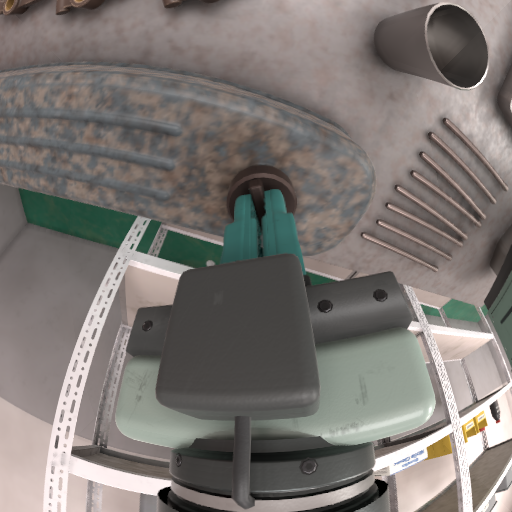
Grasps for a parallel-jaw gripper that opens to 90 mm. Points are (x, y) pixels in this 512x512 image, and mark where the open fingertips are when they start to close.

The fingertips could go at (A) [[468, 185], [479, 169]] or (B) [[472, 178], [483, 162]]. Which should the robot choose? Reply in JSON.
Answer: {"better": "A", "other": "finger_hits_object"}

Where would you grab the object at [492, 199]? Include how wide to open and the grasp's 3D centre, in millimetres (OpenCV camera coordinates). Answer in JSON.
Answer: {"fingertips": [[462, 180], [473, 162]], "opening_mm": 31, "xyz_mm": [283, -113, 214]}

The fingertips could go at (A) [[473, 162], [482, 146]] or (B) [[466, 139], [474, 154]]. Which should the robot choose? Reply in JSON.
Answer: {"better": "A", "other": "too_narrow"}

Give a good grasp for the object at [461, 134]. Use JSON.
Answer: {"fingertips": [[475, 167], [486, 149]]}

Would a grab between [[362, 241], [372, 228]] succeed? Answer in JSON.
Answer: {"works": false, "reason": "off_balance"}

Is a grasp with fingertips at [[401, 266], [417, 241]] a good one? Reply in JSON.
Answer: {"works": false, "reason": "blocked"}

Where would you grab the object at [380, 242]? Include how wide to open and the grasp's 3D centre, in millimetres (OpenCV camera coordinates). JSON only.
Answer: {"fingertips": [[396, 258], [410, 243]], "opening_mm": 33, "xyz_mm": [224, -7, 315]}

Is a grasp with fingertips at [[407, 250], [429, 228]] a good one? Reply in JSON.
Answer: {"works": false, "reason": "blocked"}

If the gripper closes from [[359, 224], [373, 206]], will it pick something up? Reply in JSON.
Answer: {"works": false, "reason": "misses"}

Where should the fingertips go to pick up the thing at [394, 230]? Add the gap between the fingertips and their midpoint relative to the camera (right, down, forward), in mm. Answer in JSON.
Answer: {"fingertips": [[413, 247], [426, 233]], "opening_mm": 31, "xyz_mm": [246, -23, 300]}

